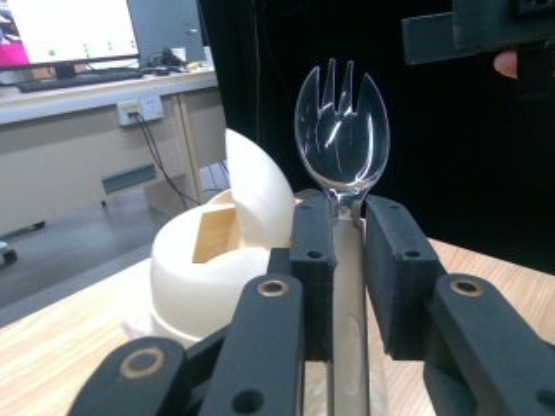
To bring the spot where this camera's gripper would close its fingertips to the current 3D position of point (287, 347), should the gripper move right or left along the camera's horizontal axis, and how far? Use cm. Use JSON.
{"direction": "left", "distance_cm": 1.7}

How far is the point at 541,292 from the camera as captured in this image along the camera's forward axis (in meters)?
0.394

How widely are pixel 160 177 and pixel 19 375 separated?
1298 millimetres

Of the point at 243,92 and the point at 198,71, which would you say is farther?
the point at 198,71

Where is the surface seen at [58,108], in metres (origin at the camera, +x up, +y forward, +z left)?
(0.324, 1.278, 0.710)

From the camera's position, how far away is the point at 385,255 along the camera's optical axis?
8.2 cm

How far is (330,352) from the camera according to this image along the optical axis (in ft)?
0.267

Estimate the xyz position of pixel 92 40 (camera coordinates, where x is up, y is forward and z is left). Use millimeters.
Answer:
(691, 1610, 758)

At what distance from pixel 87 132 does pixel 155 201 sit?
74.5 centimetres

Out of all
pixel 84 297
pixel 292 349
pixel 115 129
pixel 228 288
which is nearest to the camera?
pixel 292 349

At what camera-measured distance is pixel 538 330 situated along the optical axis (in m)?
0.347

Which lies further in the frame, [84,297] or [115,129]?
[115,129]

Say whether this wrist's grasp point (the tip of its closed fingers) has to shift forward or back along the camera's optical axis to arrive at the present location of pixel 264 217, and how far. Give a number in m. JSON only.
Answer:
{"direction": "forward", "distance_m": 0.083}

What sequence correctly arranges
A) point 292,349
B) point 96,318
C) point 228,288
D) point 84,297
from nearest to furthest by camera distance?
point 292,349
point 228,288
point 96,318
point 84,297

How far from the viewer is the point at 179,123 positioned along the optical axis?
1588 mm

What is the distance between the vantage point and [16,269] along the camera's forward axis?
1.702 m

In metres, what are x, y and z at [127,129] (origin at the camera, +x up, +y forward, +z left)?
(0.298, 1.470, 0.563)

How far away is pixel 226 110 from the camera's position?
144.1 centimetres

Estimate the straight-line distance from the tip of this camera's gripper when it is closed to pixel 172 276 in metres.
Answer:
0.122

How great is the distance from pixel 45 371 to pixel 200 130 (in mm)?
1381

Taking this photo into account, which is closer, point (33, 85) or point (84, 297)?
point (84, 297)

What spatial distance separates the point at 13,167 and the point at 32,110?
19.7 cm

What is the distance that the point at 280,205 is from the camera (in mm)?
207

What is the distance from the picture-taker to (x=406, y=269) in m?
0.074

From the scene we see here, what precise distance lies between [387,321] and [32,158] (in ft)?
4.862

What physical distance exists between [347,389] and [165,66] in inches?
71.27

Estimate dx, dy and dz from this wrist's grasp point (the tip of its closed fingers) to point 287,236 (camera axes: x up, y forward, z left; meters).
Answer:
(-0.008, 0.096, 0.013)
